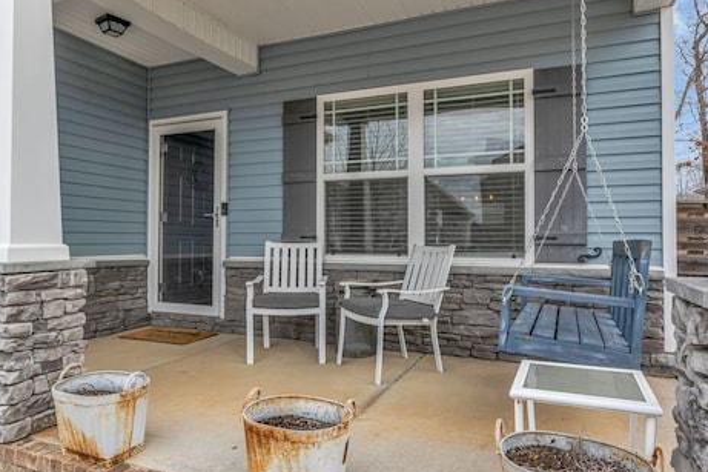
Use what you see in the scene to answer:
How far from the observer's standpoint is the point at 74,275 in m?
2.48

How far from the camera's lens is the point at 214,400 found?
2.70 m

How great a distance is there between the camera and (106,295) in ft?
15.1

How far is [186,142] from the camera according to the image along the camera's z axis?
508 cm

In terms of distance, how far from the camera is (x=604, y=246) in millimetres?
3587

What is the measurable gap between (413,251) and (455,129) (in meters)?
1.05

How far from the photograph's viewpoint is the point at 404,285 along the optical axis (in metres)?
3.84

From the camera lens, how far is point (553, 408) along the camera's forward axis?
2677 millimetres

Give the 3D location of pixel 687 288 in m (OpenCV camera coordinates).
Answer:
(0.91, 0.15, 1.35)

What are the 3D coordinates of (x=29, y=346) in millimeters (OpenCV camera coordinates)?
(-1534, 524, 2231)

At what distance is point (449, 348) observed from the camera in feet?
12.7

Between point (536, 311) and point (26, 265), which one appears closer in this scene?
point (26, 265)

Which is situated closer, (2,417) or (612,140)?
(2,417)

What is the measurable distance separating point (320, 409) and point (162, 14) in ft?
10.6

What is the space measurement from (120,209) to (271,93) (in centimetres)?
190

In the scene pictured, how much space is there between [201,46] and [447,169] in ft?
7.53

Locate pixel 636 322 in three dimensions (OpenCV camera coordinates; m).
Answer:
(1.17, 0.36, 2.03)

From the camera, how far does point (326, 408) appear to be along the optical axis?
5.87 feet

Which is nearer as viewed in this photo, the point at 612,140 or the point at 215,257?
the point at 612,140

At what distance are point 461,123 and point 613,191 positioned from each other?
1246mm

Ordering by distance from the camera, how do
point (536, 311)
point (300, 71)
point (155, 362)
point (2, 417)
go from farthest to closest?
point (300, 71), point (155, 362), point (536, 311), point (2, 417)

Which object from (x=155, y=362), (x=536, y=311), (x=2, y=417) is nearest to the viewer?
(x=2, y=417)

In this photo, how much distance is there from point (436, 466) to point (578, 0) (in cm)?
345
